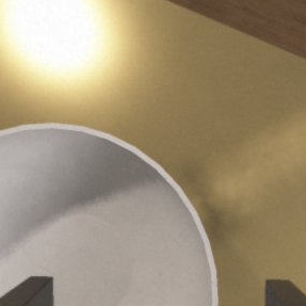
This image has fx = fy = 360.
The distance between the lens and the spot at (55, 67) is 28.4 centimeters.
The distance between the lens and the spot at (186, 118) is 27.0 centimeters.
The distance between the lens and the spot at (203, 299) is 21.2 centimeters.
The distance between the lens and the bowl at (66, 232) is 26.9 centimeters.
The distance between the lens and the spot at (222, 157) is 26.5 centimeters.
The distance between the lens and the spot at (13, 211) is 26.5 centimeters.
